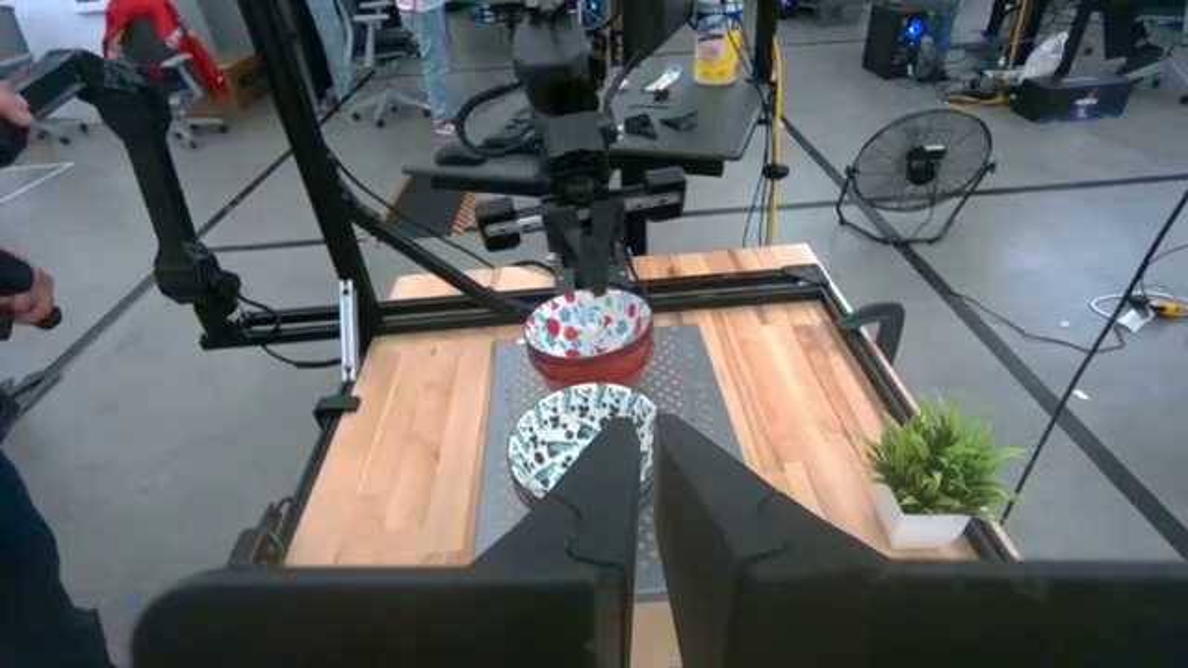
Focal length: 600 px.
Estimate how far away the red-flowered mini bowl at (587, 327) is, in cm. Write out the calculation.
Actual size ≈ 11.7 cm
Edges: (527, 334), (650, 319)
Size in pixels = √((650 - 527)² + (334 - 319)²) = 124 px
Distance = focal length · actual size / size in pixels = 600 · 11.7 / 124 = 56.6 cm
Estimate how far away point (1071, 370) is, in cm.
201.1
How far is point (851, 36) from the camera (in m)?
5.735
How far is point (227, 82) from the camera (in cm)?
462.6
